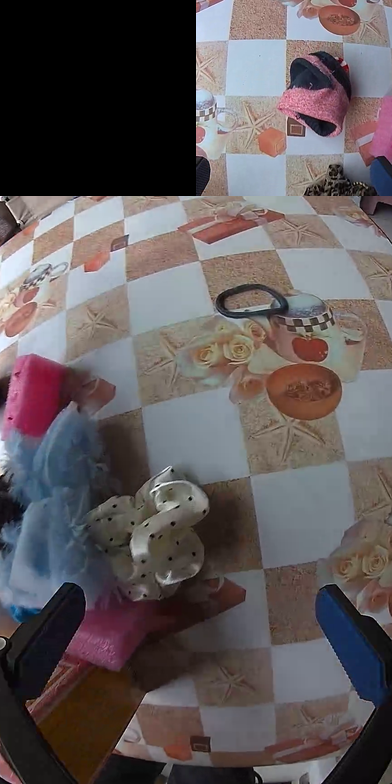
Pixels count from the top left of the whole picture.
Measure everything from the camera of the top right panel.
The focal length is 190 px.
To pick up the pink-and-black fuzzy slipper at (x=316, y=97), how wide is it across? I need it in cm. 5.8
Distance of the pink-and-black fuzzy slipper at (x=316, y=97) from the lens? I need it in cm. 15.6
